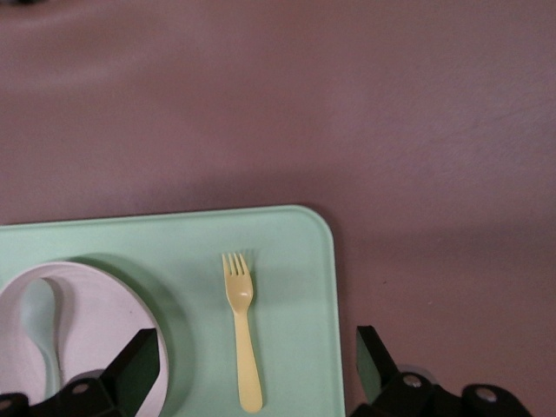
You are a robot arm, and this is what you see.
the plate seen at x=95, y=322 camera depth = 0.337 m
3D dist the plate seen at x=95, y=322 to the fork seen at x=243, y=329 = 0.154 m
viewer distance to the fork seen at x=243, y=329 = 0.312 m
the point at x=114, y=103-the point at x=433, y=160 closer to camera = the point at x=433, y=160
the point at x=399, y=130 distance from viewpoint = 0.272 m
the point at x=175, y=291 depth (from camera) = 0.322 m
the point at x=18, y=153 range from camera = 0.335 m
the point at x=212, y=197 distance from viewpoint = 0.306 m
